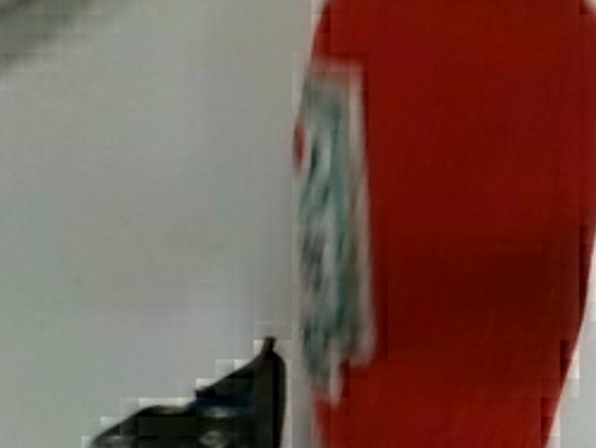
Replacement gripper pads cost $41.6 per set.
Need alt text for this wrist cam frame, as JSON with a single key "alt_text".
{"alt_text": "Blurry close-up of a large red object with a pale, greenish-grey patch along its left edge, against a light grey background, with a dark shape at the bottom."}

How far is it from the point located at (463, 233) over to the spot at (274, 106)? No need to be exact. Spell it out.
two inches

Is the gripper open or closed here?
Can't tell, the jaws aren't clearly visible

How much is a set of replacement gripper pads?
$41.6

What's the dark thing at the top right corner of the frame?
The dark thing is at bottom left

